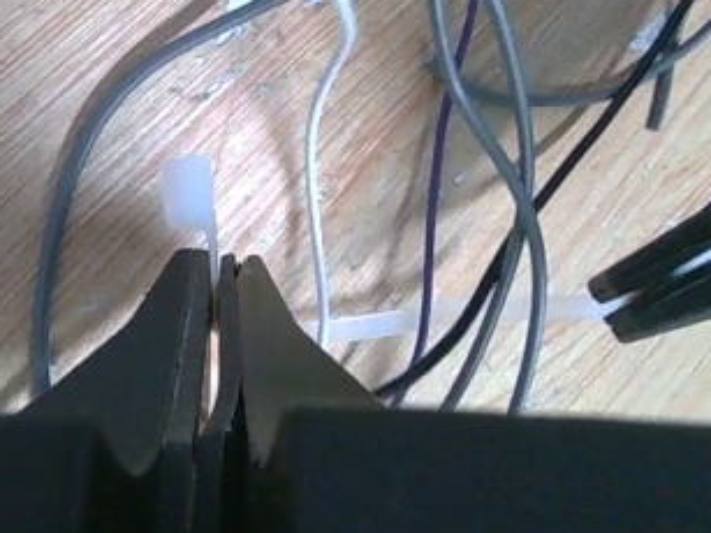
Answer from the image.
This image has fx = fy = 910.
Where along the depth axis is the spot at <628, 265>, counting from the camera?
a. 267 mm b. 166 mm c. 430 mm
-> b.
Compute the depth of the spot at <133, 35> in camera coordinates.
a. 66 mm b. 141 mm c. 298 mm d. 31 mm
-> b.
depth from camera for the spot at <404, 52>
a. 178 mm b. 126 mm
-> a.
